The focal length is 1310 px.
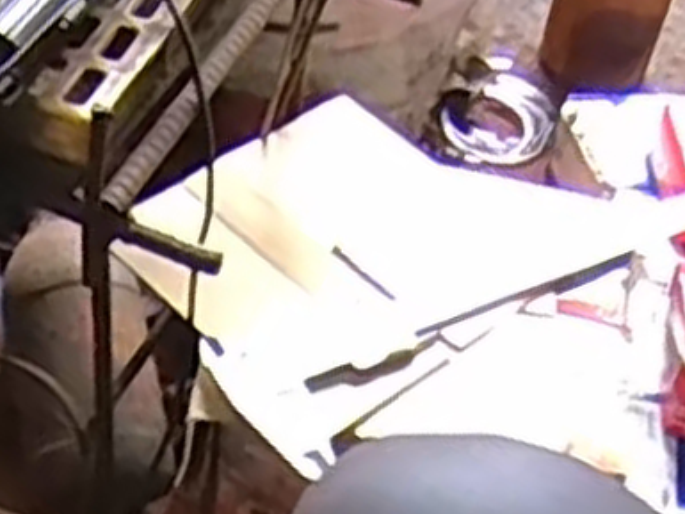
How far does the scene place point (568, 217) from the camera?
872 millimetres

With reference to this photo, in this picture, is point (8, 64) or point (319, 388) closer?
point (8, 64)

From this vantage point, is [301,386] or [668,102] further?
[668,102]

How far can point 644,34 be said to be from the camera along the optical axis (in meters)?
1.201

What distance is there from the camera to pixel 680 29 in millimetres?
1308

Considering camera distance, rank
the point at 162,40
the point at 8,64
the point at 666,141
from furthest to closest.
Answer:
1. the point at 666,141
2. the point at 162,40
3. the point at 8,64

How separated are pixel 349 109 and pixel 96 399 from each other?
0.283 metres

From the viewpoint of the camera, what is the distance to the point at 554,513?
1.181 ft

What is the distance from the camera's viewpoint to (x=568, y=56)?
1235 millimetres

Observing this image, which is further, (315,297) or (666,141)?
(666,141)

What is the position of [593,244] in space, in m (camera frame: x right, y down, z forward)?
(0.162, -0.009, 0.880)

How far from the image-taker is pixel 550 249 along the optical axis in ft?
2.918

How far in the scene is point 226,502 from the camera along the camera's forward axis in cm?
80.1

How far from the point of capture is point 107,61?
61.5 cm

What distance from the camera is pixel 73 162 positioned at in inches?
23.67

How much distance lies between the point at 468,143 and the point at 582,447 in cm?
43.6

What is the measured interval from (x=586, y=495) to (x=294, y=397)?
1.121ft

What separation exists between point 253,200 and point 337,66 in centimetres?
32.6

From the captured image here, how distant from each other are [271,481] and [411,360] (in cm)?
11.2

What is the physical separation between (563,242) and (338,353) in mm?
229

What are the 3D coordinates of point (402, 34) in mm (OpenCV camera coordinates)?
(49, -183, 1084)

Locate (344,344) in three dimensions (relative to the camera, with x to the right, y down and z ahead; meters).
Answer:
(0.001, 0.048, 0.725)

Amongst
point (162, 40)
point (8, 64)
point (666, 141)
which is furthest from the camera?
point (666, 141)
